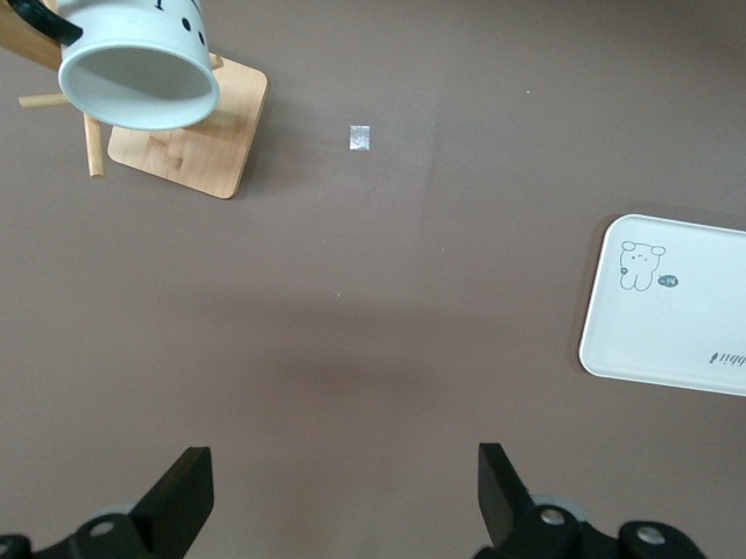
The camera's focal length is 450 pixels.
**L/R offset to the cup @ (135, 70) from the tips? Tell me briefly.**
Roughly 6.0 in left for the cup @ (135, 70).

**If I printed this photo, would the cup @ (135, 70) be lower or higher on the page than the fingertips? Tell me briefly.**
In the photo, the cup @ (135, 70) appears higher than the fingertips.

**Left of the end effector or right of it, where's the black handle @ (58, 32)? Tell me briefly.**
Left.

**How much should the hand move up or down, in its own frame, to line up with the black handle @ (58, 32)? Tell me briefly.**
It's 7.8 in up.

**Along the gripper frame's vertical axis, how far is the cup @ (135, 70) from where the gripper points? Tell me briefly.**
Looks like 7.6 in up.

